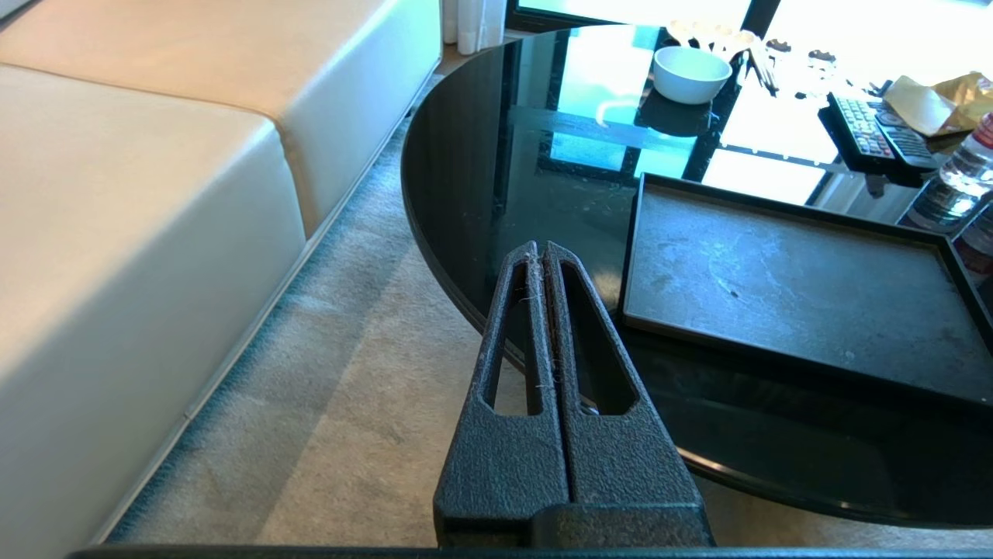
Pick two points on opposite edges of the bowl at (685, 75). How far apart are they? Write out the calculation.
True span ≈ 11.1 cm
Edges: (653, 70), (725, 82)
Apparent span = sqrt((725 - 653)^2 + (82 - 70)^2) = 73 px
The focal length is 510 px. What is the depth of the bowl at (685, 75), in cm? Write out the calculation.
Depth = focal length * true span / apparent span = 510 * 11.1 / 73 = 77.5 cm
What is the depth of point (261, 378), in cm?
92.3
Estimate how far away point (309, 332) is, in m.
1.000
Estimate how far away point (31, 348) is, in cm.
45.9
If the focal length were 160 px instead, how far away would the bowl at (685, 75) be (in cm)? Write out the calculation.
Depth = focal length * true span / apparent span = 160 * 11.1 / 73 = 24.3 cm
